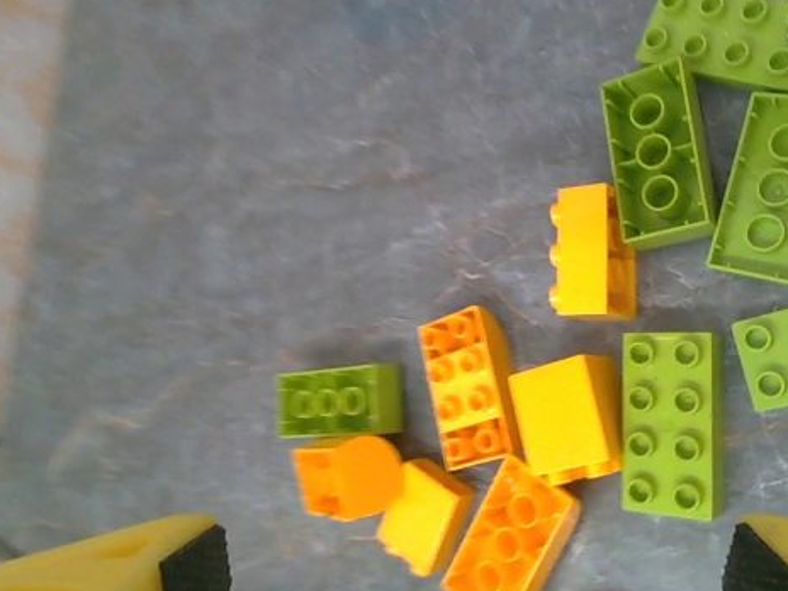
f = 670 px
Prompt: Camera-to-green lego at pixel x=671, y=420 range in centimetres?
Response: 23.0

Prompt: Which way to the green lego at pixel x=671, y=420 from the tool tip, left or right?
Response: right

